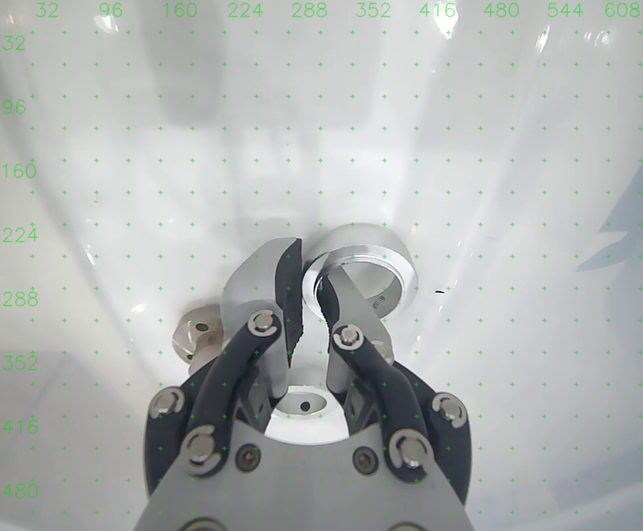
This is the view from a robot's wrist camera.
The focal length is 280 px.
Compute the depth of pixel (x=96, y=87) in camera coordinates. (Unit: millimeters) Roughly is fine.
78

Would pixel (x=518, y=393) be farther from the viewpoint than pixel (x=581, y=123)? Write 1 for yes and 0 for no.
1

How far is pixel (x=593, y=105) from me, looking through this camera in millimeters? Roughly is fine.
92

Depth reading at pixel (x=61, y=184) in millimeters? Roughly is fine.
96

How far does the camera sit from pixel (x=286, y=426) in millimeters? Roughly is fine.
231

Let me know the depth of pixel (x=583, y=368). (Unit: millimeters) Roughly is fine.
215

